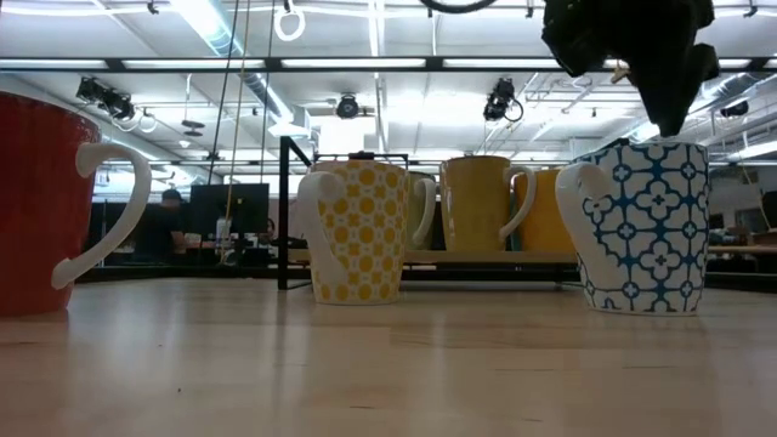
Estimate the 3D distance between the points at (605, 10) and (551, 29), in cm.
4.1
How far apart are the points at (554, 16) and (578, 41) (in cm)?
3.2
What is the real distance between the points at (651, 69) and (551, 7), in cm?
10.4
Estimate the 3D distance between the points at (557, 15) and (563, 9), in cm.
0.6
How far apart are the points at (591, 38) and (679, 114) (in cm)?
9.9
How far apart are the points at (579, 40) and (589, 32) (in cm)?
0.9
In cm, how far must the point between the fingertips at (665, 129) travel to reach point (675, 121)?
1.7
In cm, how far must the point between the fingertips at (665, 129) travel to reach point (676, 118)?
1.9
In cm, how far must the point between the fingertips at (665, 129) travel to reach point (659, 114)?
1.9
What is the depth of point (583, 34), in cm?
34.0
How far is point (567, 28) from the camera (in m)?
0.341
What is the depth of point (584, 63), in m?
0.374
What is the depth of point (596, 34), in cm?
34.4
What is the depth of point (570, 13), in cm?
33.1
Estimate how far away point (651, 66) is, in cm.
29.3
